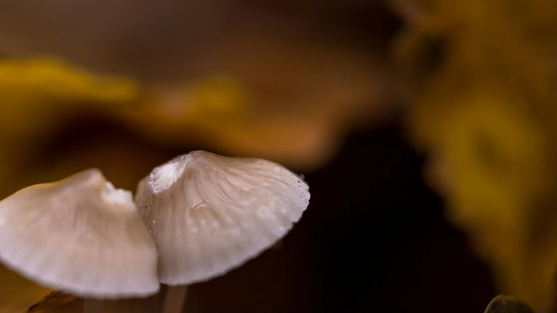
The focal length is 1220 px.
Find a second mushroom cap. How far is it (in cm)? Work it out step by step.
Location: (217, 211)
Opposite edges: (149, 230), (307, 188)
Size in the image = sqrt((307 - 149)**2 + (230 - 188)**2) = 163 px
Physical size ~ 1.1 cm
Distance from the camera = focal length * physical size / size in the image = 1220 * 1.1 / 163 = 8.2 cm
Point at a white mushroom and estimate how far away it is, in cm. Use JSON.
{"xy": [76, 256], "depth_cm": 7.8}
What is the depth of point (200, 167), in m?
0.08
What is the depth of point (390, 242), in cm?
11.9
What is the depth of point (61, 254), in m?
0.08
